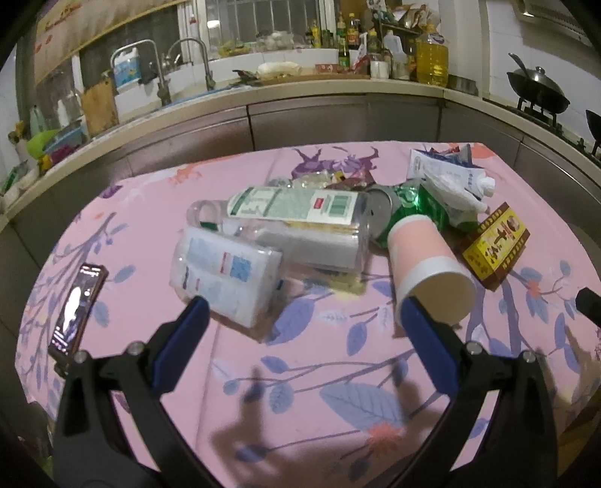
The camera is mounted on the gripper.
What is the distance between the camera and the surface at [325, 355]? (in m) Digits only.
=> 0.161
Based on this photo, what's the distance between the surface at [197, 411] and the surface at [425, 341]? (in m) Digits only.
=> 0.169
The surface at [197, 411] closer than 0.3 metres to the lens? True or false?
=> True
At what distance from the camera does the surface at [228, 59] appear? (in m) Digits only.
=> 0.778
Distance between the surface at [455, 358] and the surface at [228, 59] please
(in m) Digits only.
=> 1.183
